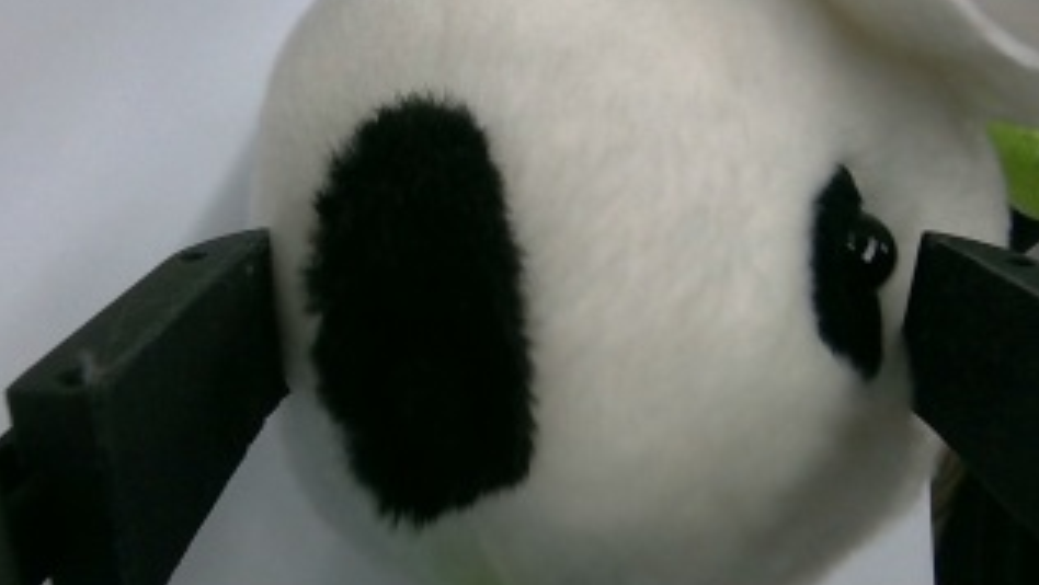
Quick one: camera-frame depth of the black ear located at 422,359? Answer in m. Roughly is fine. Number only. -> 0.09
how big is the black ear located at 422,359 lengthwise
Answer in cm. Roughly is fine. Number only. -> 5
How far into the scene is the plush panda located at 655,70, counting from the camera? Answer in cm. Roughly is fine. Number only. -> 8
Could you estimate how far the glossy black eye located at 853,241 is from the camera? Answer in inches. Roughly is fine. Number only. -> 4
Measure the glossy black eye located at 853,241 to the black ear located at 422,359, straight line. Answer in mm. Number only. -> 56
